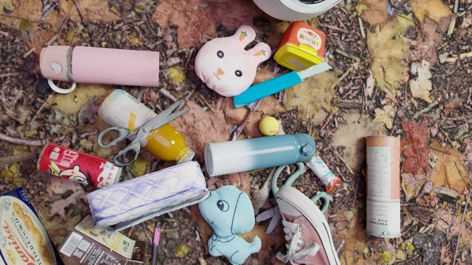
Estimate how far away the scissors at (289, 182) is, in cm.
71.5
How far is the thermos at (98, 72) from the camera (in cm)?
61.8
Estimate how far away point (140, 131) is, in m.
0.576
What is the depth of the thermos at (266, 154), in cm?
66.6
